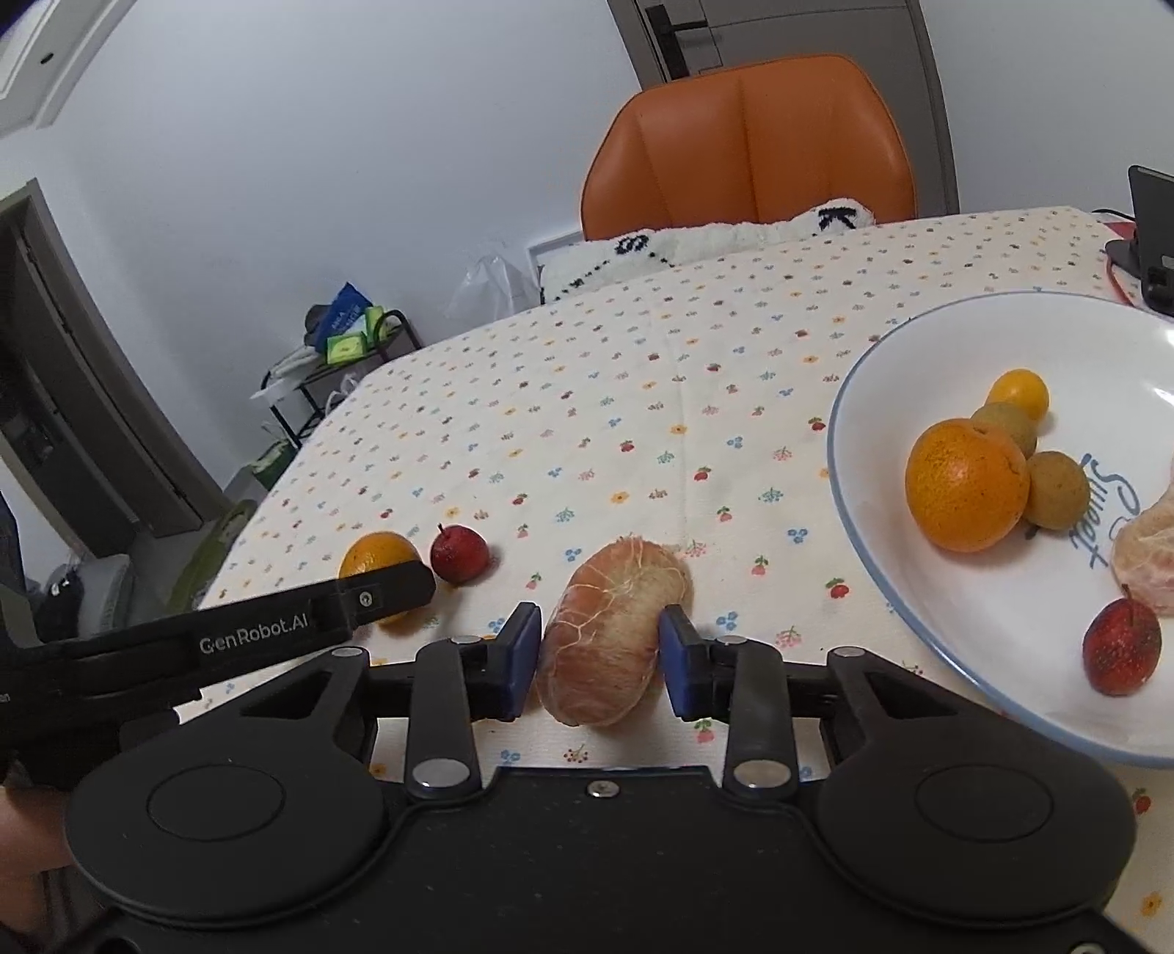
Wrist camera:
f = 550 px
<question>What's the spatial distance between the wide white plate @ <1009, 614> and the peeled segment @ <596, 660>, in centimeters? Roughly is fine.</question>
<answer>12 centimeters</answer>
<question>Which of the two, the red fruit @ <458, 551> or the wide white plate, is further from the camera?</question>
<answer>the red fruit</answer>
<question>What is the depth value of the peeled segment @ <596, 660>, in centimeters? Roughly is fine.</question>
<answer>13 centimeters</answer>
